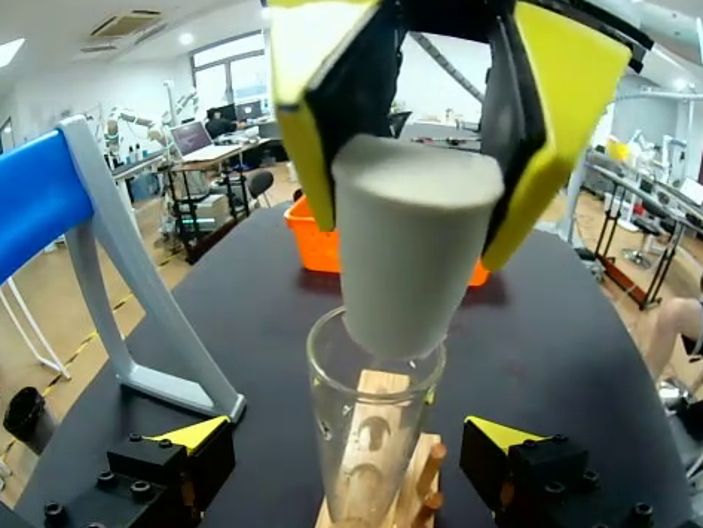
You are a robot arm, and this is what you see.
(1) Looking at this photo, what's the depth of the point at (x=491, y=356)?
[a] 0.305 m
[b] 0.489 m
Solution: a
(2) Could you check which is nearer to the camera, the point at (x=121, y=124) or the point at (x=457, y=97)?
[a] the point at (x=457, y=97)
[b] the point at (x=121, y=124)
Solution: b
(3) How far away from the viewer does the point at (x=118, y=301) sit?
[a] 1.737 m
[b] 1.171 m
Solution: a
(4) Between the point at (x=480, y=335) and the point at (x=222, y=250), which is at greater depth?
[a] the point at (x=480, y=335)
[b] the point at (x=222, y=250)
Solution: b
